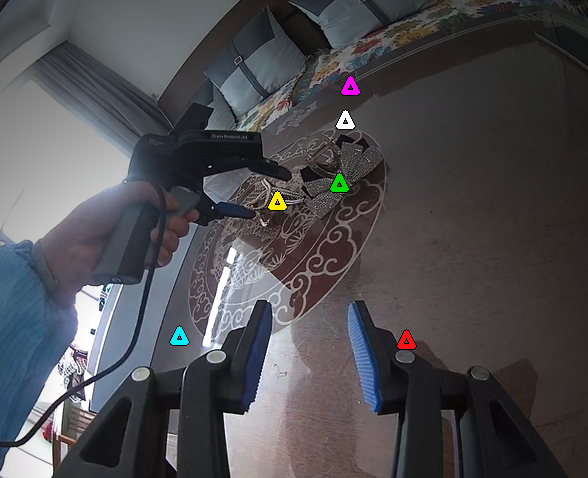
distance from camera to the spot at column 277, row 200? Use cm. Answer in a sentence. The camera is separated from the spot at column 277, row 200 by 33.1 cm.
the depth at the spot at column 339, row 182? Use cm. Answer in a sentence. Looking through the camera, the spot at column 339, row 182 is about 24.3 cm away.
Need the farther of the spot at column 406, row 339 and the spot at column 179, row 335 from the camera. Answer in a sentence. Comparing the spot at column 406, row 339 with the spot at column 179, row 335, the object at greater depth is the spot at column 179, row 335.
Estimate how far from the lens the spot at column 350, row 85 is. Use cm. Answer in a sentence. In this image, the depth of the spot at column 350, row 85 is roughly 40.9 cm.
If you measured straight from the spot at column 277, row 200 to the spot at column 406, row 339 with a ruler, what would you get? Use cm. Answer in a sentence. distance from the spot at column 277, row 200 to the spot at column 406, row 339 is roughly 24.0 cm
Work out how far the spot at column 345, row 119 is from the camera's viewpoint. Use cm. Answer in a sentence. The depth of the spot at column 345, row 119 is 34.4 cm.
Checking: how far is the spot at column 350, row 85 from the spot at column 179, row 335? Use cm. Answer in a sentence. Going straight from the spot at column 350, row 85 to the spot at column 179, row 335 covers 52.3 cm.
